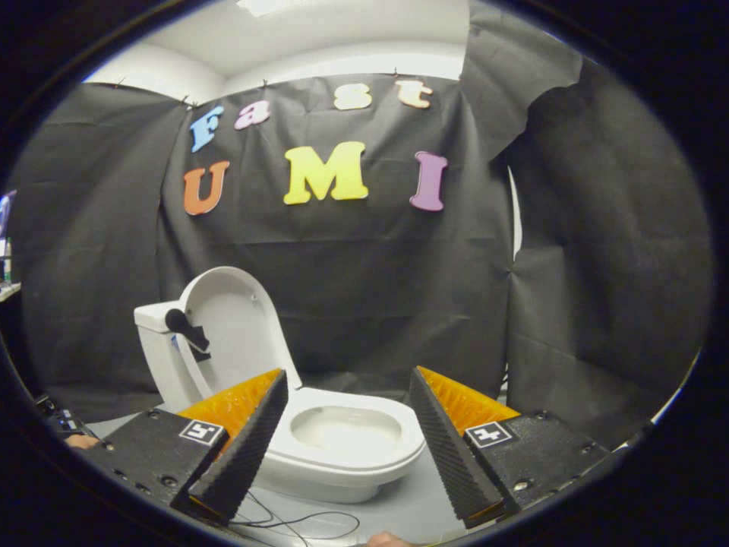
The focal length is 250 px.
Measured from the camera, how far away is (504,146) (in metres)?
0.711

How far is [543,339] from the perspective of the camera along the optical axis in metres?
0.624

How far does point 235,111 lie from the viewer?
1010 millimetres

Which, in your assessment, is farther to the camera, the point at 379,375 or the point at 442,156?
the point at 379,375

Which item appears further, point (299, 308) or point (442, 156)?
point (299, 308)

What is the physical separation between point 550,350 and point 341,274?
0.940 meters

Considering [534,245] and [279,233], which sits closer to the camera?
[534,245]

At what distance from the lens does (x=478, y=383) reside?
1.026 metres

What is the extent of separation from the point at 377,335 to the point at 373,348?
0.281 feet

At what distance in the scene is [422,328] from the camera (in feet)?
3.699

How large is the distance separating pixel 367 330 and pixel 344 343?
0.150m

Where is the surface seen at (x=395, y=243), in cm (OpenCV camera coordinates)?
(13.8, -15.4, 108.4)

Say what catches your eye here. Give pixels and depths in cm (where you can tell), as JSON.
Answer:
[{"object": "small tank", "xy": [154, 319], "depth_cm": 31.8}, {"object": "toilet lid", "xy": [235, 326], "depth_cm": 56.3}, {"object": "dark clip-like fitting", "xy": [187, 328]}]

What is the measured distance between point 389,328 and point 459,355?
1.275 feet

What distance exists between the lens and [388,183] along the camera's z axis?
1020 millimetres

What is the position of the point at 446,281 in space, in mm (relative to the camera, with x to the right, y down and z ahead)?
(370, 40, 1067)

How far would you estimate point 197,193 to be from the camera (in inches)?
42.29

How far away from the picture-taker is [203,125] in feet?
3.309
